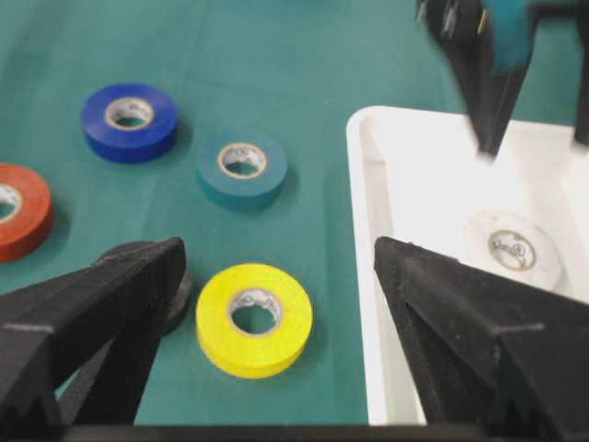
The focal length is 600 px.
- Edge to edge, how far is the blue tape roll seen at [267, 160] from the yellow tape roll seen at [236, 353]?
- 5.9 centimetres
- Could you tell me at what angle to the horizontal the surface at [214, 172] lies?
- 1 deg
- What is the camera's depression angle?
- 51 deg
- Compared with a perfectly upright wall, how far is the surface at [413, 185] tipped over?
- 90 deg
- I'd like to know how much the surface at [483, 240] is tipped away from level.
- 2 deg
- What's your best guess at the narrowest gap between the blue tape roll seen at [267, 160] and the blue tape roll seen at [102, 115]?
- 2.6 centimetres
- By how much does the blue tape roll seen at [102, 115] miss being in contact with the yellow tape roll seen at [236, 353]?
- 12.1 centimetres
